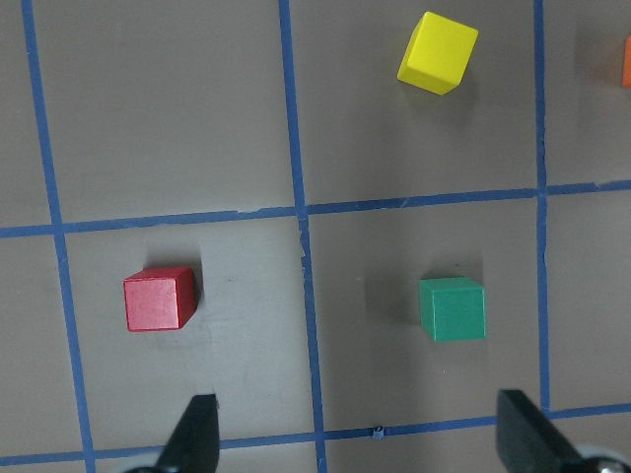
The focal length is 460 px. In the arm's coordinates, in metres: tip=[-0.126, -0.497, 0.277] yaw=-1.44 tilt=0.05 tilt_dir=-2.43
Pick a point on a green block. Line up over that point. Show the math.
Green block: pixel (452, 301)
Where the gripper would land: (323, 254)
Error right in the picture ≈ 0.112 m
Error up in the picture ≈ -0.036 m
Picture right, in the arm's axes = (cos(yaw), sin(yaw)) = (cos(-1.44), sin(-1.44)) = (0.130, -0.991)
Picture up, in the arm's axes = (-sin(yaw), cos(yaw)) = (0.991, 0.130)
Move = error right × picture right + error up × picture up = 0.112 × (0.130, -0.991) + (-0.036) × (0.991, 0.130) = (-0.021, -0.116) m
New position = tip + move = (-0.126, -0.497) + (-0.021, -0.116) = (-0.147, -0.613) m
Distance to move = √((-0.021)² + (-0.116)²) = 0.118 m
Lined up before the move (within 0.02 m)? 0.118 ≥ 0.02, so no
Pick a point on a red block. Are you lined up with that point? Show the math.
Red block: pixel (161, 303)
Where the gripper would land: (323, 254)
Error right in the picture ≈ -0.140 m
Error up in the picture ≈ -0.030 m
Picture right, in the arm's axes = (cos(yaw), sin(yaw)) = (cos(-1.44), sin(-1.44)) = (0.130, -0.991)
Picture up, in the arm's axes = (-sin(yaw), cos(yaw)) = (0.991, 0.130)
Move = error right × picture right + error up × picture up = -0.140 × (0.130, -0.991) + (-0.030) × (0.991, 0.130) = (-0.048, 0.135) m
New position = tip + move = (-0.126, -0.497) + (-0.048, 0.135) = (-0.174, -0.362) m
Distance to move = √((-0.048)² + 0.135²) = 0.143 m
Lined up (within 0.02 m)? 0.143 ≥ 0.02, so no
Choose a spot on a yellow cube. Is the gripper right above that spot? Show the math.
Yellow cube: pixel (439, 49)
Where the gripper would land: (323, 254)
Error right in the picture ≈ 0.096 m
Error up in the picture ≈ 0.178 m
Picture right, in the arm's axes = (cos(yaw), sin(yaw)) = (cos(-1.44), sin(-1.44)) = (0.130, -0.991)
Picture up, in the arm's axes = (-sin(yaw), cos(yaw)) = (0.991, 0.130)
Move = error right × picture right + error up × picture up = 0.096 × (0.130, -0.991) + 0.178 × (0.991, 0.130) = (0.189, -0.072) m
New position = tip + move = (-0.126, -0.497) + (0.189, -0.072) = (0.063, -0.569) m
Distance to move = √(0.189² + (-0.072)²) = 0.202 m
Lined up (within 0.02 m)? 0.202 ≥ 0.02, so no
